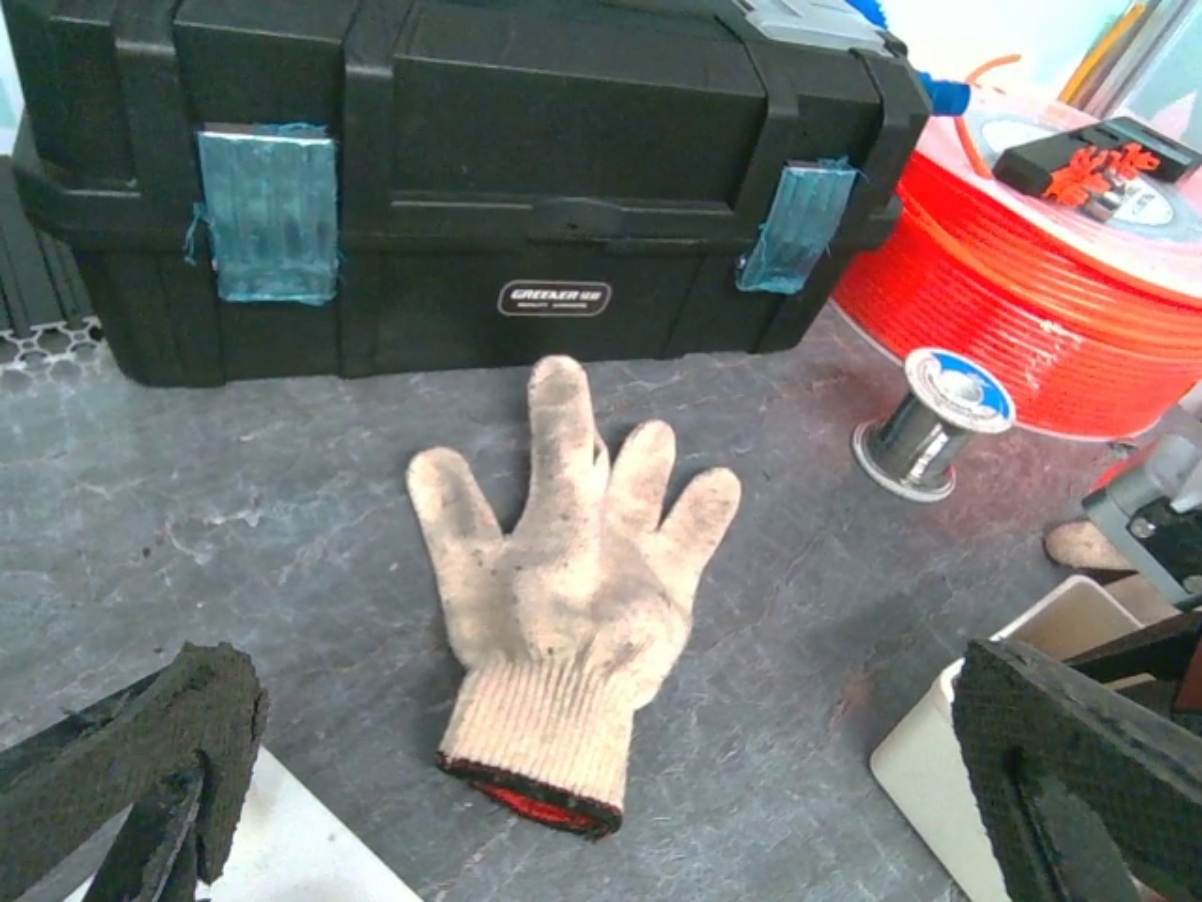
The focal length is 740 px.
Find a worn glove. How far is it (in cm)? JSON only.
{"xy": [564, 564], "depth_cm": 30.4}
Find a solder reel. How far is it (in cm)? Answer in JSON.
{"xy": [930, 418], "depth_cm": 39.8}
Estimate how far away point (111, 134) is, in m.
0.254
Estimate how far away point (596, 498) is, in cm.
33.9
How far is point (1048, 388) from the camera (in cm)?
47.7
